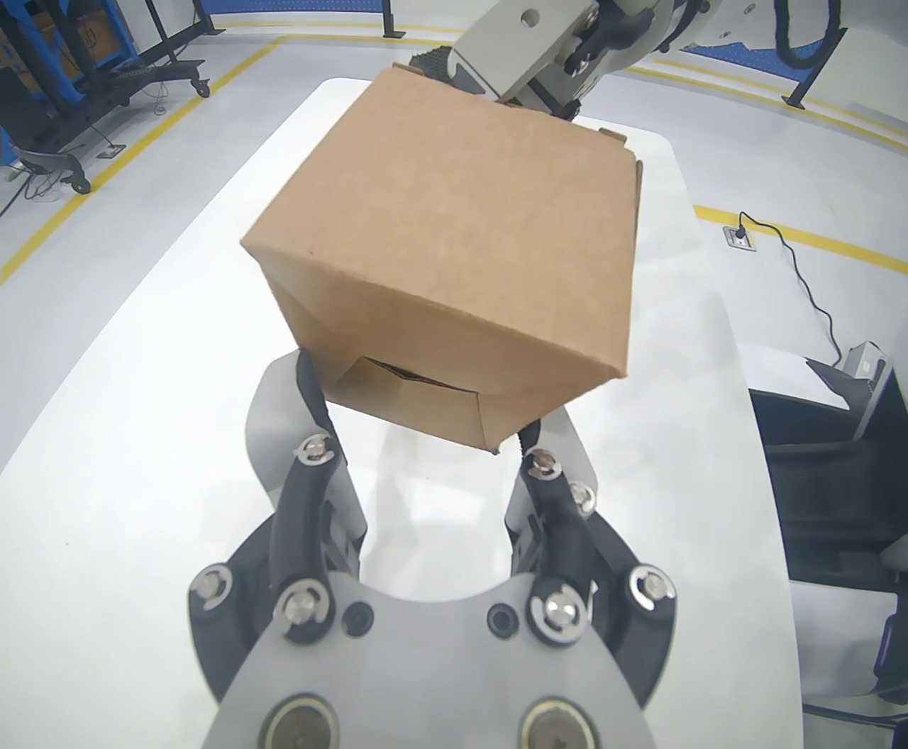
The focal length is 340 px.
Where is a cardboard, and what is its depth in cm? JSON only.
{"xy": [445, 253], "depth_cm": 7.4}
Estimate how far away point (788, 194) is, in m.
1.505
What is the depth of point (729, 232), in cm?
134.0
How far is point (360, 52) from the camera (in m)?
2.207
